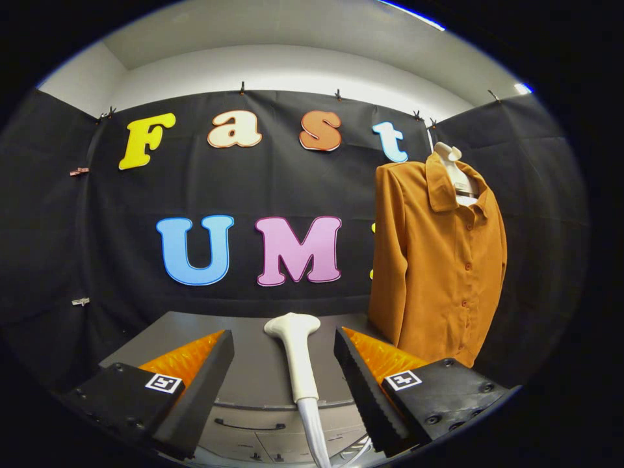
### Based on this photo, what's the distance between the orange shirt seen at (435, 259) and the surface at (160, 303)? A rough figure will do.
1.00 meters

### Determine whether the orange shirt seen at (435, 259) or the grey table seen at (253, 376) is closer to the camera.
the grey table

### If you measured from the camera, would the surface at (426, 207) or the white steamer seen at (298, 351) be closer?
the white steamer seen at (298, 351)

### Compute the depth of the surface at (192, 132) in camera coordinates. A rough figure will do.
0.74 meters

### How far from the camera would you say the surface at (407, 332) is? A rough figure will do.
0.35 meters

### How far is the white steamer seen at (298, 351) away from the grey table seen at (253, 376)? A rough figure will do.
0.09 meters

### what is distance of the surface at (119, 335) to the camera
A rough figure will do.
0.62 meters

